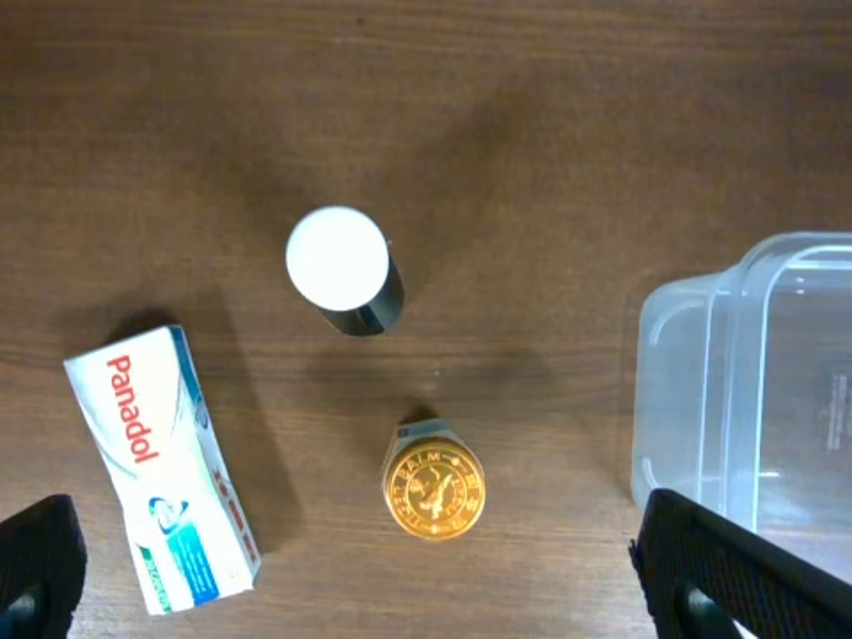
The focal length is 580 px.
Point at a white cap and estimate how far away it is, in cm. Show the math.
Pixel: (338, 245)
Edge pixels: (337, 206), (337, 309)
Span in the image = 309 - 206 = 103 px
Physical span ≈ 3.1 cm
Depth = focal length · physical span / span in the image = 580 · 3.1 / 103 = 17.5 cm
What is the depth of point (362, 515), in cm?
27.8
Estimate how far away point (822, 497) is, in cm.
27.0
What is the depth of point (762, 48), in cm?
27.2
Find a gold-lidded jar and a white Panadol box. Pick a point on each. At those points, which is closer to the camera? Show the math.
Gold-lidded jar: pixel (432, 469), depth ≈ 22.5 cm
White Panadol box: pixel (196, 558), depth ≈ 24.9 cm
Compare the depths: 22.5 < 24.9
Answer: gold-lidded jar
